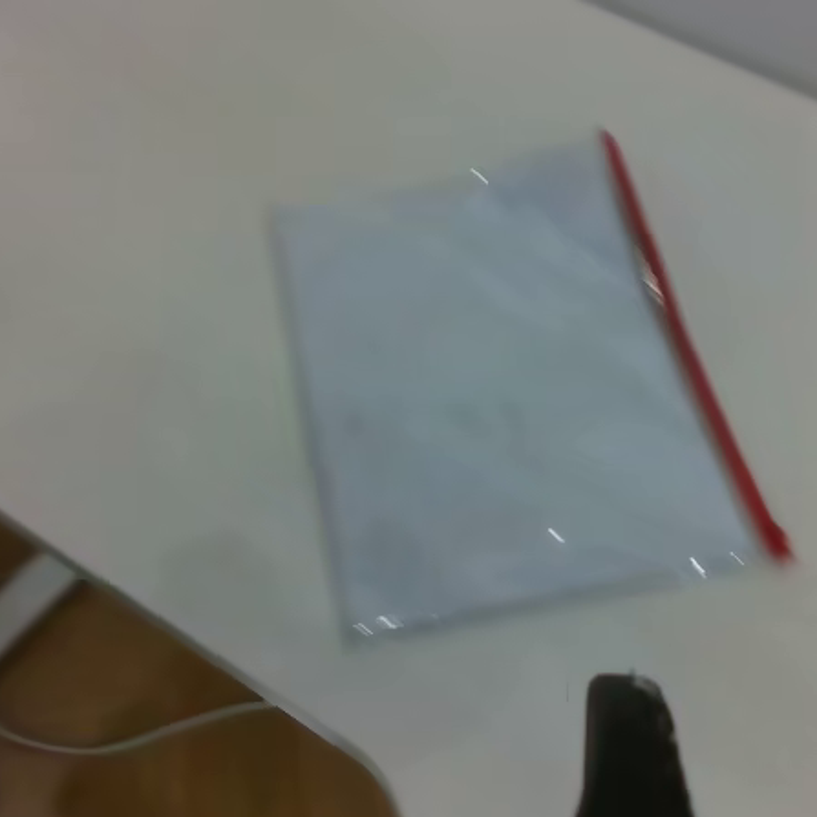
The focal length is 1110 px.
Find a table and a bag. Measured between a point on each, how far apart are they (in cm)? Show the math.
Table: at (88, 220), depth: about 70.4 cm
Bag: at (488, 384), depth: about 64.1 cm
Difference in the image plane: about 27.1 cm
Depth difference = 70.4 - 64.1 = 6.3 cm
Total distance = sqrt(difference in the image plane^2 + depth difference^2) = sqrt(27.1^2 + 6.3^2) = 27.8 cm
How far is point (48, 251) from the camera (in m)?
0.690
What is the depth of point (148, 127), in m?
0.753
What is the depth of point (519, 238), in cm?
70.4
